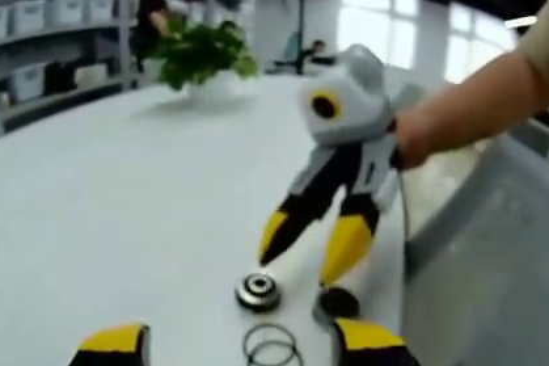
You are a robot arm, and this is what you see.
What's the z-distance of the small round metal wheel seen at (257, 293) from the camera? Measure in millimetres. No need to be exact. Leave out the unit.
236
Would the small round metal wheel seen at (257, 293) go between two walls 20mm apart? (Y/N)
N
